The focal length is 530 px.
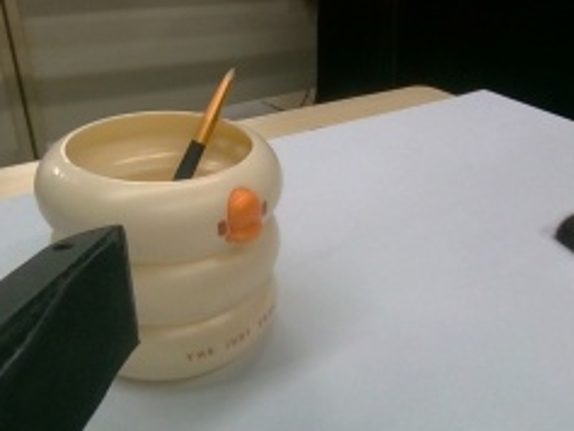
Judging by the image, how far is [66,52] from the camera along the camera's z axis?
140.8 centimetres

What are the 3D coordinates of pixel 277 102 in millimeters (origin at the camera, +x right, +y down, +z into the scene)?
(-30, -412, 1928)

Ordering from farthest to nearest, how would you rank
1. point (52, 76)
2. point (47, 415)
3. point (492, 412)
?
point (52, 76) > point (492, 412) > point (47, 415)

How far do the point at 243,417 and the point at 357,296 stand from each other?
0.102 m

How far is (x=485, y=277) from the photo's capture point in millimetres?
319

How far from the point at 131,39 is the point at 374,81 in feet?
2.279

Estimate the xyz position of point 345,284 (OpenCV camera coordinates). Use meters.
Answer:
(0.035, 0.041, 0.310)

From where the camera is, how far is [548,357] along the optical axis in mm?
262

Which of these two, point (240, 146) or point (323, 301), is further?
point (323, 301)

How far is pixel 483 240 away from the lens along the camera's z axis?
355mm

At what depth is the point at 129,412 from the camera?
0.758 ft

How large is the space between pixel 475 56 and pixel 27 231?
112.3cm

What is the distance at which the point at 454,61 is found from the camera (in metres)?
1.278

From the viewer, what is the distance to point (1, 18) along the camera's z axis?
50.43 inches

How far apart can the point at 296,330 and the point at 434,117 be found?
37.1cm

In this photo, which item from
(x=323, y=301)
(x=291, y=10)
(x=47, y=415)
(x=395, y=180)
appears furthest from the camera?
(x=291, y=10)

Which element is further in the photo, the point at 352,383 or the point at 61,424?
the point at 352,383

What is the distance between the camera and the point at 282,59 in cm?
182.2

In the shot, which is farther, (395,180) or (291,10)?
(291,10)

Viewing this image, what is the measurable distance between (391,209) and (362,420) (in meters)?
0.191

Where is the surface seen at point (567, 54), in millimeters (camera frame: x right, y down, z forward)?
(554, -317, 982)

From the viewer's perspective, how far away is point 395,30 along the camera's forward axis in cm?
146.6

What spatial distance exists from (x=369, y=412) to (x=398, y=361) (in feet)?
0.117
